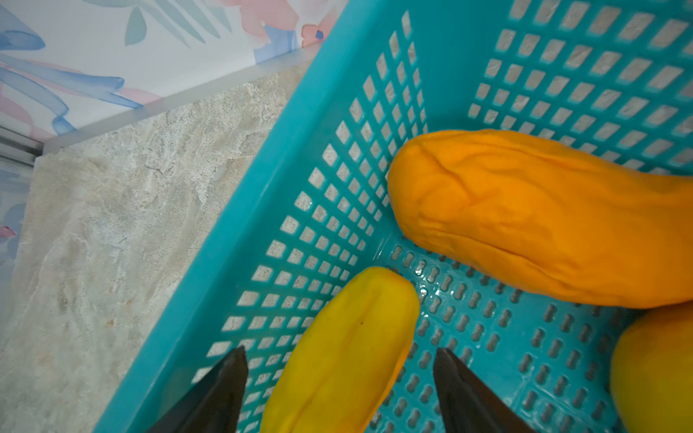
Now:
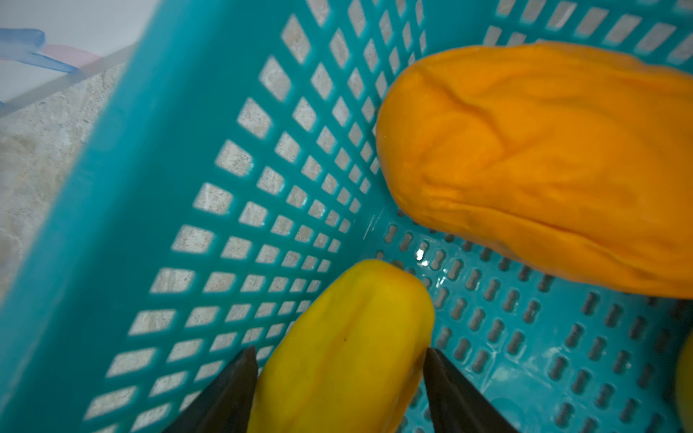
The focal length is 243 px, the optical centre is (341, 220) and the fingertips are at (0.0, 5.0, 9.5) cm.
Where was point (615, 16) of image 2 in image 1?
[553, 110]
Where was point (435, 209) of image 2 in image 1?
[428, 235]
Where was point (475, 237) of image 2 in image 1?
[458, 257]
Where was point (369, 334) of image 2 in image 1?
[379, 321]
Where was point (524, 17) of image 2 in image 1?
[495, 102]
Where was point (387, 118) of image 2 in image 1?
[396, 173]
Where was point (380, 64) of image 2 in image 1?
[392, 134]
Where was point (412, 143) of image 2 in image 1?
[412, 191]
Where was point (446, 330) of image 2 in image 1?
[439, 331]
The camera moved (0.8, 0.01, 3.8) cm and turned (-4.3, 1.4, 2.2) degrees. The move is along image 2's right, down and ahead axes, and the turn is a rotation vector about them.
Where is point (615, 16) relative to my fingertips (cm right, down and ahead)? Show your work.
Match in image 1: (553, 110)
Lens distortion: small
Without the rotation = (553, 110) rotated by (4.3, -1.4, -2.2) degrees = (546, 82)
Parallax in x = 546 - 615 = -69 px
Pixels from centre = 546 - 341 = 205 px
Depth = (focal length · move right - pixels from centre · move ahead) / parallax = (243 · 0.8 - 205 · 3.8) / (-69) = (194.4 - 779) / (-69) = -584.6 / (-69) = 8.5 cm
Right of the camera ≈ 9.6 cm
Down from the camera ≈ -6.7 cm
From the fingertips = (right, down, depth) - fingertips = (9.6, -6.7, 8.5) - (0.0, 5.0, 9.5) = (9.6, -11.7, -1.0) cm
Is that point where the fingertips would close? no
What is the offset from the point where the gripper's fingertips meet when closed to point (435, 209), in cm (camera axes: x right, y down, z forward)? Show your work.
Match in image 1: (428, 235)
Lens distortion: small
Without the rotation = (428, 235) rotated by (4.3, -1.4, -2.2) degrees = (421, 213)
Parallax in x = 421 - 435 = -14 px
Pixels from centre = 421 - 341 = 80 px
Depth = (focal length · move right - pixels from centre · move ahead) / parallax = (243 · 0.8 - 80 · 3.8) / (-14) = (194.4 - 304) / (-14) = -109.6 / (-14) = 7.8 cm
Right of the camera = (x - centre x) · depth / focal length = (435 - 341) · 7.8 / 243 = 3.0 cm
Down from the camera = (y - centre y) · depth / focal length = (209 - 220) · 7.8 / 243 = -0.4 cm
From the fingertips = (right, down, depth) - fingertips = (3.0, -0.4, 7.8) - (0.0, 5.0, 9.5) = (3.0, -5.4, -1.7) cm
Is that point where the fingertips would close? no
